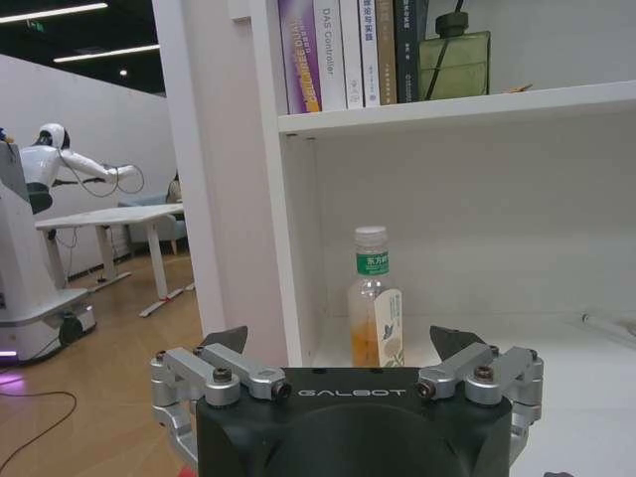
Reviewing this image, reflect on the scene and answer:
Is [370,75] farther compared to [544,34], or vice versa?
[544,34]

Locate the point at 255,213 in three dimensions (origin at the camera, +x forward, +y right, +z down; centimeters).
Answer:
(73.4, -11.7, -5.8)

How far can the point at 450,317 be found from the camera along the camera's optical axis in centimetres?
69.3

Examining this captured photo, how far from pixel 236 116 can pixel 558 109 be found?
1.647 ft

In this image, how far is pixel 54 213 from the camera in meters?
3.799

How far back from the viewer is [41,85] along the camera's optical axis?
3.843 metres

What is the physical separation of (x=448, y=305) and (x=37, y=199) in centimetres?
265.2

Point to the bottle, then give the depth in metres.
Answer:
(376, 313), 0.483 metres

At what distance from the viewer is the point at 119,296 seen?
3.409m

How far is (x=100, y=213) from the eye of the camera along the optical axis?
3.585 m

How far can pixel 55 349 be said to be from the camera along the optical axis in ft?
7.837

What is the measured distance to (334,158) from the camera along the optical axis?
0.674 metres

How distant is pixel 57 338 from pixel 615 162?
2836 mm

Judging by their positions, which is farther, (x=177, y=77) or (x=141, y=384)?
(x=141, y=384)

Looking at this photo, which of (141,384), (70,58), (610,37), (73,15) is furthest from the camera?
(73,15)

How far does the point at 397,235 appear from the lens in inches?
27.05

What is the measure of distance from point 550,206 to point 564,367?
260mm

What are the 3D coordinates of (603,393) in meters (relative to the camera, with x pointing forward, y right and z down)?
(0.455, 0.337, 0.176)
